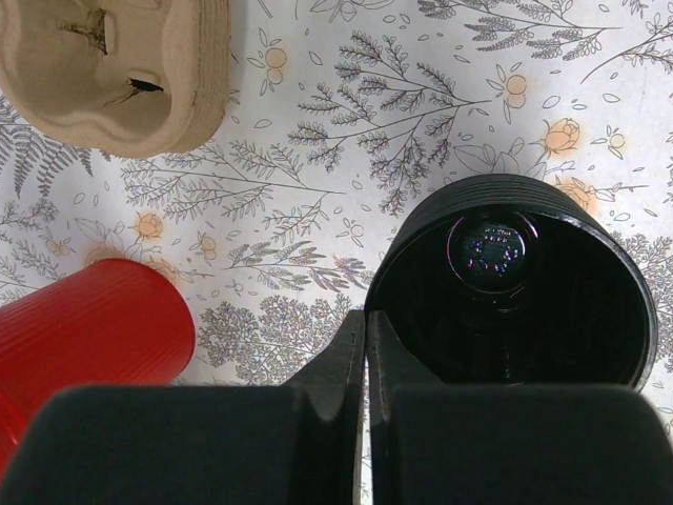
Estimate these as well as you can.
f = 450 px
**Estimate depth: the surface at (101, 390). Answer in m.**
About 0.036 meters from the camera.

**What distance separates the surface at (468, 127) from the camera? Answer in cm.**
Close to 25.4 centimeters.

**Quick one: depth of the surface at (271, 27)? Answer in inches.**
I'd estimate 10.4 inches.

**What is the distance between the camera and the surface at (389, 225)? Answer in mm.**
Its depth is about 284 millimeters.

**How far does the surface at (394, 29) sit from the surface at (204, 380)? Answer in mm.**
Roughly 285 millimeters in a straight line.

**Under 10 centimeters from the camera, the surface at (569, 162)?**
No

